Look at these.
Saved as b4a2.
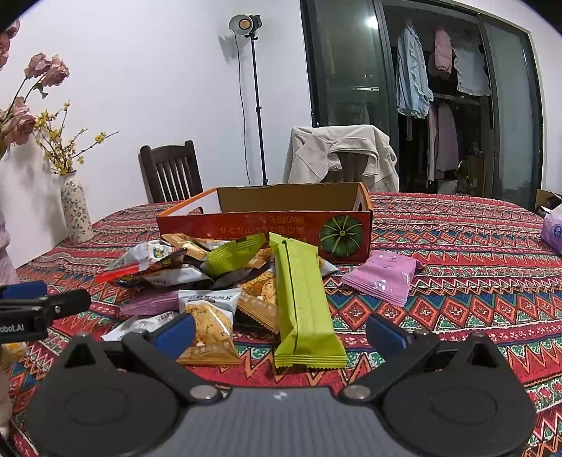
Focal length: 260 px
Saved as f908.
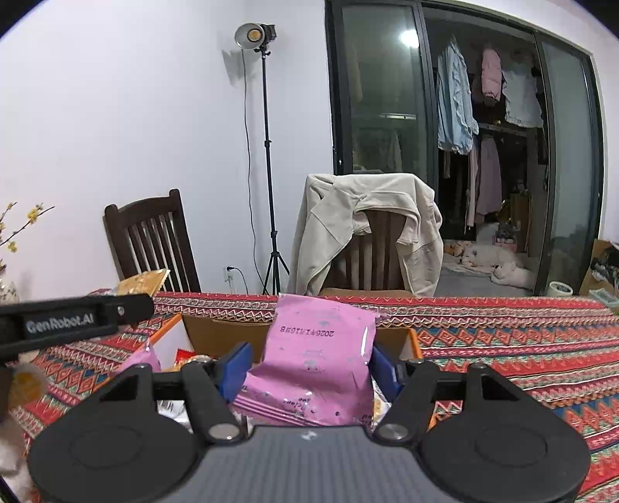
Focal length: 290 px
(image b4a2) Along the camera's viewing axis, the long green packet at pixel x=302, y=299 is 20.4 centimetres out.
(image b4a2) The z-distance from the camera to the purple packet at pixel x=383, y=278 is 26.7 centimetres.
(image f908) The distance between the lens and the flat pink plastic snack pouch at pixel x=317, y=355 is 12.9 centimetres.
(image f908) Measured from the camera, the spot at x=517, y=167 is 270.2 centimetres away.
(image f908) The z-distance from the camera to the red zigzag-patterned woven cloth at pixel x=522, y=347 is 35.9 centimetres.
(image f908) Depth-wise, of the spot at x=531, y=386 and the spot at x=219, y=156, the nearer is the spot at x=531, y=386.
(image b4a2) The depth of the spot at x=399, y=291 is 25.0 centimetres.
